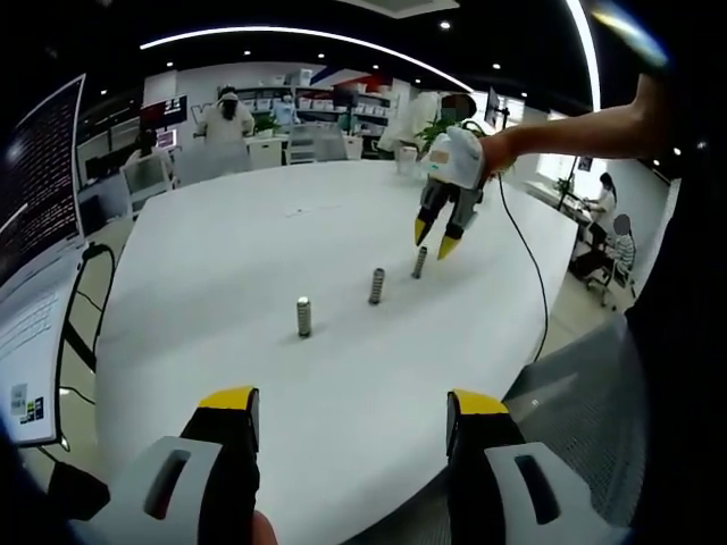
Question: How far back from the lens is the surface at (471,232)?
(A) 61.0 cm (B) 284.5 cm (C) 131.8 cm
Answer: (A)

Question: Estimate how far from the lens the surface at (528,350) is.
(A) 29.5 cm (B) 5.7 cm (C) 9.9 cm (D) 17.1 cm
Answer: (A)

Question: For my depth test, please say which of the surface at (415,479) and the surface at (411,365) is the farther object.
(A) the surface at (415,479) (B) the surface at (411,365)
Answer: (B)

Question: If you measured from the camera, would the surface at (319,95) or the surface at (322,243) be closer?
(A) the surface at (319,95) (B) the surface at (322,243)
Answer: (B)

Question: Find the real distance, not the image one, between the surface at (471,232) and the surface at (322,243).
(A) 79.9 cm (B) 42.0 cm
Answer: (B)

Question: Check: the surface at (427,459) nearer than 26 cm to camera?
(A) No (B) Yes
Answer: (B)

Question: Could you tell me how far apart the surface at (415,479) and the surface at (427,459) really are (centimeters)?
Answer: 2.5 cm

